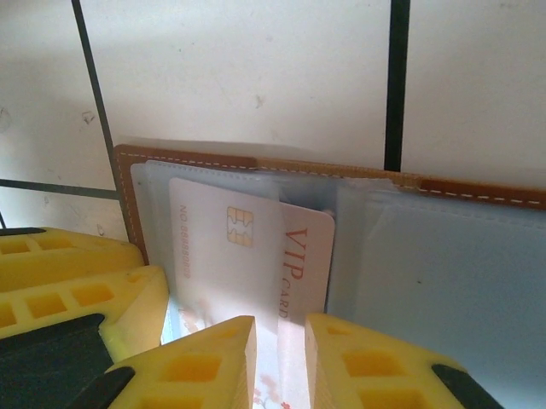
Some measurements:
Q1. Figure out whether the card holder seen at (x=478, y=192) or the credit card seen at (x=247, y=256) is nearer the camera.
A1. the card holder

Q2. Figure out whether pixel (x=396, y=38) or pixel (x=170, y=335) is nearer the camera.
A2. pixel (x=396, y=38)

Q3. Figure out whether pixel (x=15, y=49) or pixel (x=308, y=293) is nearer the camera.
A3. pixel (x=308, y=293)

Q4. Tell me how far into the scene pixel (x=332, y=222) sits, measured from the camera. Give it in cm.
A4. roughly 8.1 centimeters

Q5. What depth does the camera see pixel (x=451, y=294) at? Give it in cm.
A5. roughly 7.4 centimeters

